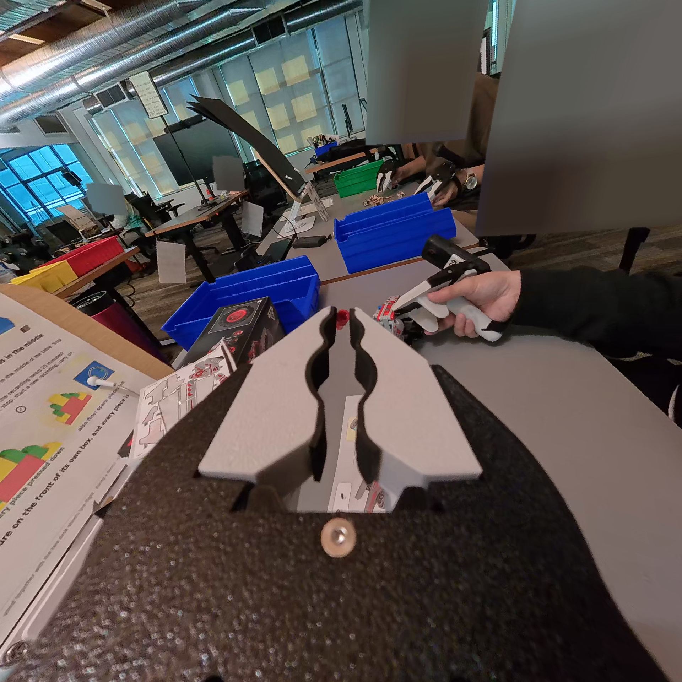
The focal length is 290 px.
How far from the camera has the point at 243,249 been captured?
4109mm

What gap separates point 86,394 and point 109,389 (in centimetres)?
2.0

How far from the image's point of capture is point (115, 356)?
352 millimetres

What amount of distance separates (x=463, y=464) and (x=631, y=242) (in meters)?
1.20

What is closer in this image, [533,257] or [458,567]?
[458,567]

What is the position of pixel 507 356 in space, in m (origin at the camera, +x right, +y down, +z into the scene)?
(0.239, 0.023, 0.411)

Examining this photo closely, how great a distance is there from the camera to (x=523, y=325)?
45.1 cm

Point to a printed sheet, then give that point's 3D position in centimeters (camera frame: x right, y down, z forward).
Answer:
[55,424], at (-27.7, 8.1, 27.8)

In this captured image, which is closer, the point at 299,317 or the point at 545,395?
the point at 545,395

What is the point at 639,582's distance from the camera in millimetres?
212

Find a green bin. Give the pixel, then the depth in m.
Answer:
[356,180], 1.549 m

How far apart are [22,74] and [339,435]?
24.922 ft

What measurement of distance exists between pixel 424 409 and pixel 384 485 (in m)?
0.02

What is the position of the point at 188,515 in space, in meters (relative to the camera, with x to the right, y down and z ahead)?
(-0.030, 0.034, 0.056)

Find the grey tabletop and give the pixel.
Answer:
(517, 424)

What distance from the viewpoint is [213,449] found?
69 mm

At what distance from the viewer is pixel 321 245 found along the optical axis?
1038 millimetres

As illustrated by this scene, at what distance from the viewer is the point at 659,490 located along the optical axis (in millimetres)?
250

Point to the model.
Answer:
(389, 319)

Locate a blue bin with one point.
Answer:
[258,291]

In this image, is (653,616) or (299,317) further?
(299,317)

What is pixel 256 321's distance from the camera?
39.9cm
